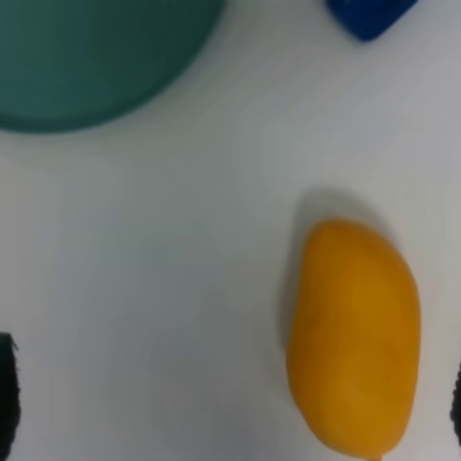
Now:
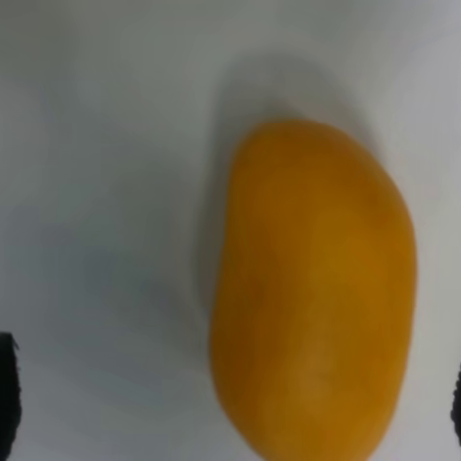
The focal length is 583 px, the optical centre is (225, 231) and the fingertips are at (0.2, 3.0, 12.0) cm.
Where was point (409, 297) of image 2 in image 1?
[419, 331]
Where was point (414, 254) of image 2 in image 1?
[421, 304]
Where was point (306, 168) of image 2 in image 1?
[351, 244]
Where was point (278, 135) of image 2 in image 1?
[335, 227]
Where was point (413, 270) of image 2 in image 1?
[421, 314]
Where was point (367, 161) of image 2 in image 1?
[388, 247]
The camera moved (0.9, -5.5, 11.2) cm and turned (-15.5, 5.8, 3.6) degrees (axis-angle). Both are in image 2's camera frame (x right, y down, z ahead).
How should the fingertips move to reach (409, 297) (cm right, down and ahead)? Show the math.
In image 1: (419, 331)
Lens distortion: small
Without the rotation = (419, 331) rotated by (15.5, -5.8, -3.6) degrees = (355, 161)
Parallax in y = 161 - 297 = -136 px
Pixels from centre = 161 - 231 = -70 px
Depth = (focal length × move down - pixels from centre × move ahead) / parallax = (583 × (-5.5) - (-70) × 11.2) / (-136) = (-3206.5 - (-784)) / (-136) = -2422.5 / (-136) = 17.8 cm
Right of the camera = (x - centre x) × depth / focal length = (409 - 225) × 17.8 / 583 = 5.6 cm
Down from the camera = (y - centre y) × depth / focal length = (297 - 231) × 17.8 / 583 = 2.0 cm
Offset = (right, down, depth) - fingertips = (5.6, 2.0, 17.8) - (0.2, 3.0, 12.0) = (5.4, -1.0, 5.8) cm
Would the fingertips close on that exact spot? no
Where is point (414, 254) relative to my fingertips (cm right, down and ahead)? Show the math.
In image 1: (421, 304)
Lens distortion: small
Without the rotation = (421, 304) rotated by (15.5, -5.8, -3.6) degrees = (357, 135)
Parallax in y = 135 - 254 = -119 px
Pixels from centre = 135 - 231 = -96 px
Depth = (focal length × move down - pixels from centre × move ahead) / parallax = (583 × (-5.5) - (-96) × 11.2) / (-119) = (-3206.5 - (-1075.2)) / (-119) = -2131.3 / (-119) = 17.9 cm
Right of the camera = (x - centre x) × depth / focal length = (414 - 225) × 17.9 / 583 = 5.8 cm
Down from the camera = (y - centre y) × depth / focal length = (254 - 231) × 17.9 / 583 = 0.7 cm
Offset = (right, down, depth) - fingertips = (5.8, 0.7, 17.9) - (0.2, 3.0, 12.0) = (5.6, -2.3, 5.9) cm
Would the fingertips close on that exact spot? no
